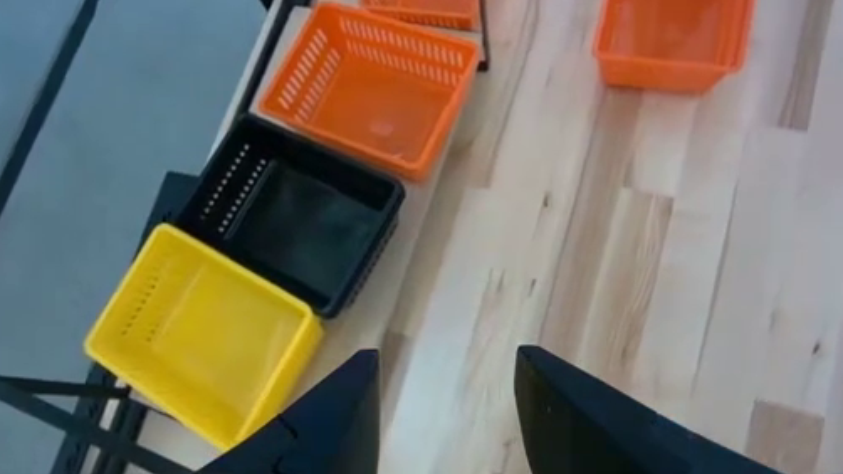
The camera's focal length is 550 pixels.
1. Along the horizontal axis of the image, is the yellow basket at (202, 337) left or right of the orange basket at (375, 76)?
Left.
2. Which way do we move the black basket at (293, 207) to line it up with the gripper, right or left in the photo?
Right.
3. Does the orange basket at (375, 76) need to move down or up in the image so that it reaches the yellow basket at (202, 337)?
Down.
